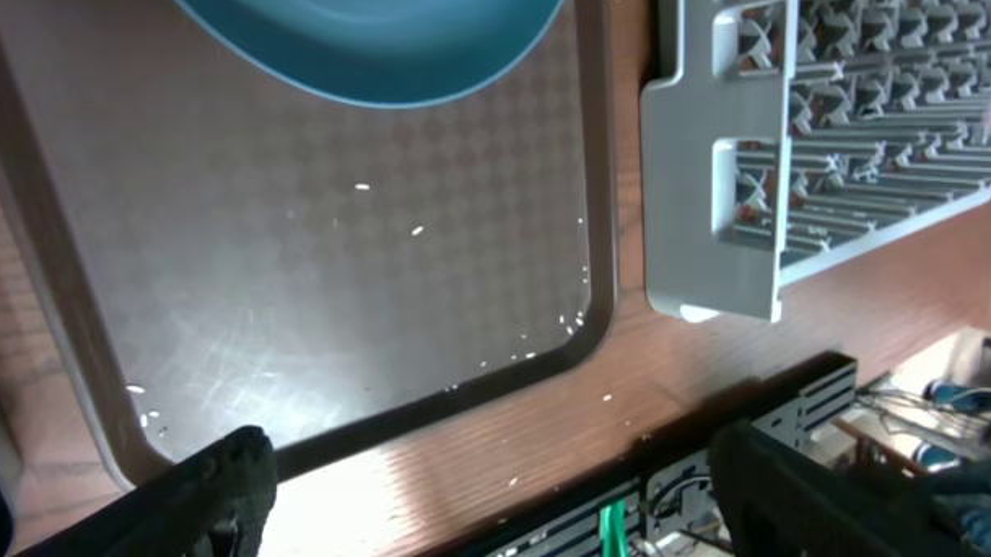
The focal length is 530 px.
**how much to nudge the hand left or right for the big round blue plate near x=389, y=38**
About 4.9 cm to the left, I think.

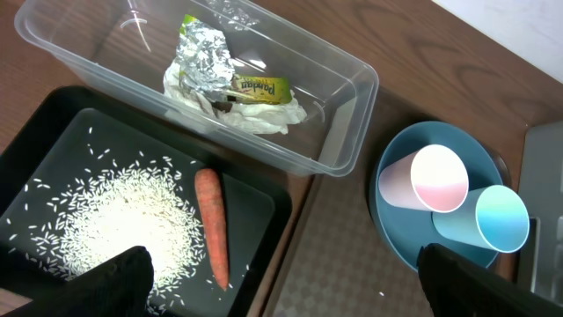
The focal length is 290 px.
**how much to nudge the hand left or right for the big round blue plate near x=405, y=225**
About 16.7 cm to the right, I think.

